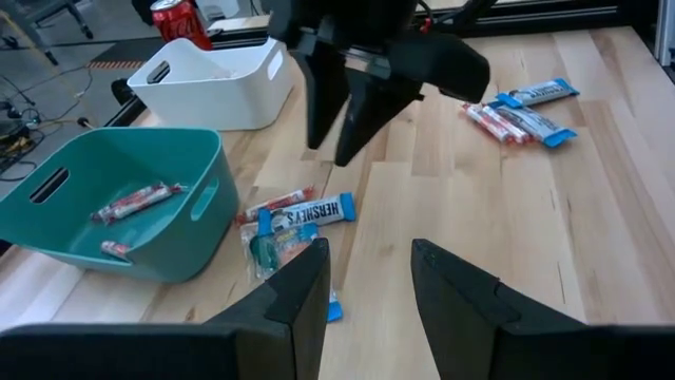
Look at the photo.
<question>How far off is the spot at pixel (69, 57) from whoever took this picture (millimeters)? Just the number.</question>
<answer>3302</answer>
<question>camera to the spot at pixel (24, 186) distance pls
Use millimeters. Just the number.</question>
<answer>335</answer>
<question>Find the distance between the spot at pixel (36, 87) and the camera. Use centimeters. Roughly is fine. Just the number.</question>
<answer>295</answer>
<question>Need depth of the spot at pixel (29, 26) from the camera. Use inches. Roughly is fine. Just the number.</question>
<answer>126</answer>
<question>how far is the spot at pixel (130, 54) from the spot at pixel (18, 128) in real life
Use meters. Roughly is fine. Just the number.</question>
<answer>1.12</answer>
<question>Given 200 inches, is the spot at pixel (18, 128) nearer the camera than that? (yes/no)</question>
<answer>Yes.</answer>
